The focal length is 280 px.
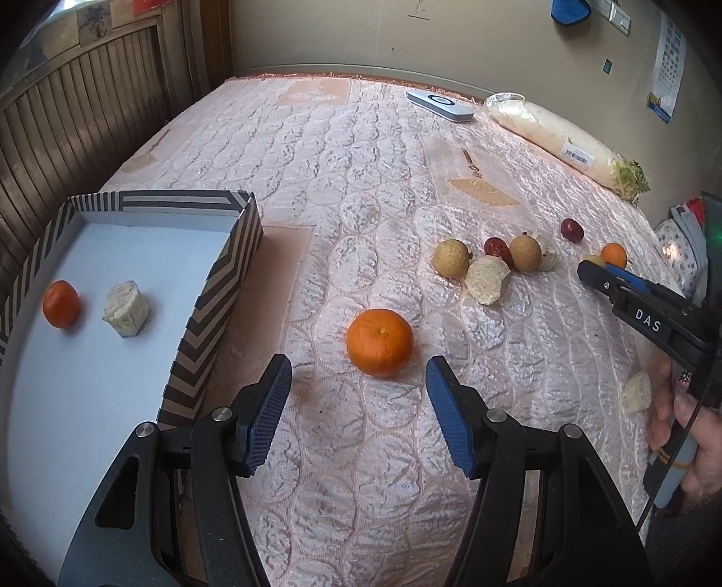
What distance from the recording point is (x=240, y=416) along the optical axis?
0.075m

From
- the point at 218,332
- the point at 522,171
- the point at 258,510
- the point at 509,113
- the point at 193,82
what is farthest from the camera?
the point at 193,82

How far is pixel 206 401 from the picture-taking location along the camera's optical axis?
11.7 cm

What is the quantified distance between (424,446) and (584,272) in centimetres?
18.7

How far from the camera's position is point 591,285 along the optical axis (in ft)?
0.539

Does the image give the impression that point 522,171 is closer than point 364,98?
Yes

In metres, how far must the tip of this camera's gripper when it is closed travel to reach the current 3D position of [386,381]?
0.016

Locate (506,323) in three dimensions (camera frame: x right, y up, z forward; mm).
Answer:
(94, -18, 156)

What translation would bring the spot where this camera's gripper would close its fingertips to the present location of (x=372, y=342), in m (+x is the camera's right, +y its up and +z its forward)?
(0.007, 0.015, -0.012)

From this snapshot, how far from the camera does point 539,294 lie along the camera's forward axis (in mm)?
172

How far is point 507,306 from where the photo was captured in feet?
0.535

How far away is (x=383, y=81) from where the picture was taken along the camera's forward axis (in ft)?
1.314

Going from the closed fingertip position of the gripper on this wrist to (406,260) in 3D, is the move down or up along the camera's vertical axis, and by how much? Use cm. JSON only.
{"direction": "up", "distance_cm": 5.7}

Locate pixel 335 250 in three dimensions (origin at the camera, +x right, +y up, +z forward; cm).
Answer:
(-1.4, 2.8, 17.3)

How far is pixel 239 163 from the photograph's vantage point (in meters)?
0.221

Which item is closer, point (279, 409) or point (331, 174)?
point (279, 409)

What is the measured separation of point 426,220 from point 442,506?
18.4cm

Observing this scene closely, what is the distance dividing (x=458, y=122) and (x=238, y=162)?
11.82 inches

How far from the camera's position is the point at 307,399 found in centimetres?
12.4

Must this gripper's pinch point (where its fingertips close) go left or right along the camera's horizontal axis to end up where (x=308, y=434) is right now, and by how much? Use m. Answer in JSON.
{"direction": "left", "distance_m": 0.022}

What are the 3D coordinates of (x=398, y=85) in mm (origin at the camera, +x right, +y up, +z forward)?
(74, 374, 389)

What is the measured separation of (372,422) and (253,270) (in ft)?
0.358

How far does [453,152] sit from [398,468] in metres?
0.297

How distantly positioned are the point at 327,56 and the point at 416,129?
18.27 inches

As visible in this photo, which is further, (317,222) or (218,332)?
(317,222)

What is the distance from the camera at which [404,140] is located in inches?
10.46

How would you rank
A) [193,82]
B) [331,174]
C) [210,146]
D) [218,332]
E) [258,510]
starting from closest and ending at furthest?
1. [258,510]
2. [218,332]
3. [331,174]
4. [210,146]
5. [193,82]
